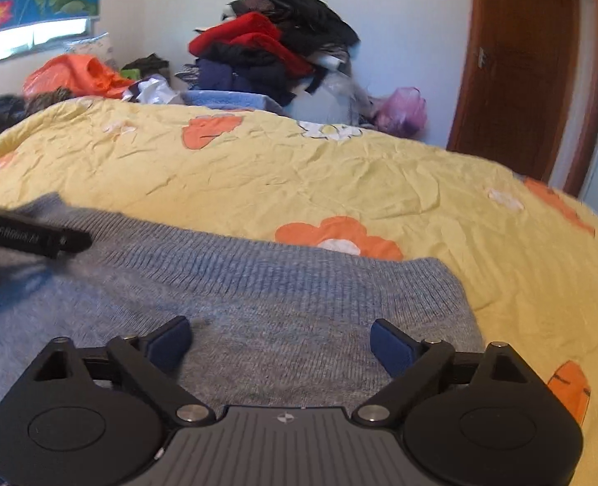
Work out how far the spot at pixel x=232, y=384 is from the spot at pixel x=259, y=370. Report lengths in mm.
14 mm
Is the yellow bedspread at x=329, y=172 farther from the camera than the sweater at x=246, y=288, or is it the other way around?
The yellow bedspread
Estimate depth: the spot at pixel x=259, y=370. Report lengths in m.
0.130 m
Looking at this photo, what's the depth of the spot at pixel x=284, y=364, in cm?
13.4 cm
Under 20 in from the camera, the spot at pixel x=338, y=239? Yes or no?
Yes
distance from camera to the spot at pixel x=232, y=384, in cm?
12.1 cm
